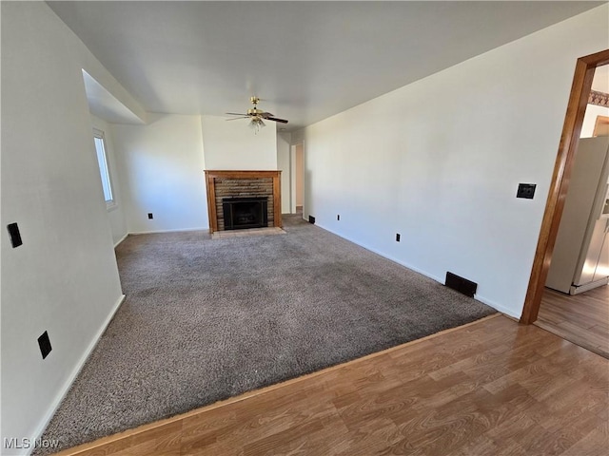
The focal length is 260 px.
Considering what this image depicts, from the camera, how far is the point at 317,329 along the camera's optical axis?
215 centimetres

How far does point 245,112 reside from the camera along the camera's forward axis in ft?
15.2

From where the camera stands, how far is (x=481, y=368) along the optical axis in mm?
1729

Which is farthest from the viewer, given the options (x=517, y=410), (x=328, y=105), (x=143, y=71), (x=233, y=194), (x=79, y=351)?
(x=233, y=194)

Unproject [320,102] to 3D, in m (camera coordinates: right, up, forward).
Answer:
(0.24, 1.96, 4.02)

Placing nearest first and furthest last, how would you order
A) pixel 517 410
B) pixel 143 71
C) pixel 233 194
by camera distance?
pixel 517 410 → pixel 143 71 → pixel 233 194

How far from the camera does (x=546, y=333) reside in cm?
208

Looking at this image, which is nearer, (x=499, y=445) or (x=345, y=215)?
(x=499, y=445)

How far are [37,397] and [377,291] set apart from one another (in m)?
2.63

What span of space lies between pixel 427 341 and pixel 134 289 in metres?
2.94

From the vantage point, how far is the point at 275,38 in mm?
2076

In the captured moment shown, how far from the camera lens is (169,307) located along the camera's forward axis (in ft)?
8.12

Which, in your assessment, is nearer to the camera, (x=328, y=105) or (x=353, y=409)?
(x=353, y=409)

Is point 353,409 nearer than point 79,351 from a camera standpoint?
Yes

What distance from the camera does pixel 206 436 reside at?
4.18 ft

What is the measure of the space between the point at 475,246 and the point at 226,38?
9.70 feet

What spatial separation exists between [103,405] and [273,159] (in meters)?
4.81

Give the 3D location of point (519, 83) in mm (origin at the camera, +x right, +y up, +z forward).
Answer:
(1787, 1208, 2150)

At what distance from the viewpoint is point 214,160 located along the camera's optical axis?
5.19 meters

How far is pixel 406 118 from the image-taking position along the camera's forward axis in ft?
10.8

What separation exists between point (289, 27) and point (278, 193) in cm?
379

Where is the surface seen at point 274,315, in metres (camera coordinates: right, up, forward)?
(-0.27, -0.80, 2.34)

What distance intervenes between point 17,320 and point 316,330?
1.76 metres
